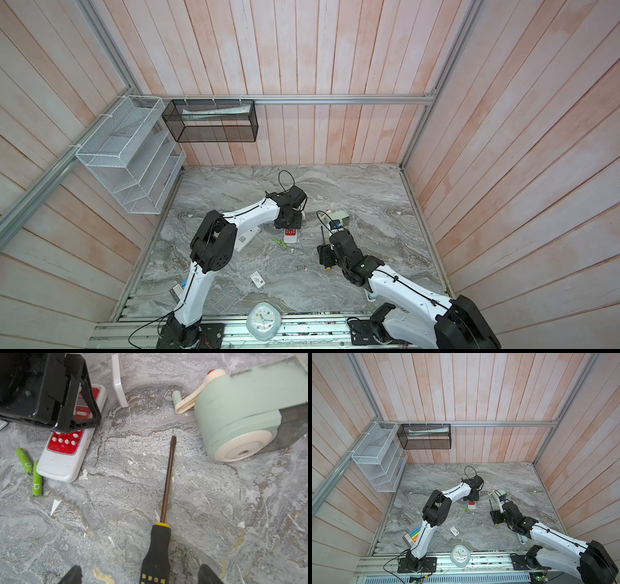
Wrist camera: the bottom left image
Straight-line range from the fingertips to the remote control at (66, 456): 15.9 centimetres.
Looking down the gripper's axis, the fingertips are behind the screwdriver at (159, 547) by 4.8 centimetres.
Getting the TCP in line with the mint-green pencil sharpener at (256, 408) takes 9.5 centimetres right and 7.4 centimetres up.
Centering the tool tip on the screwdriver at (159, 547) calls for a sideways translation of 2.0 centimetres right.
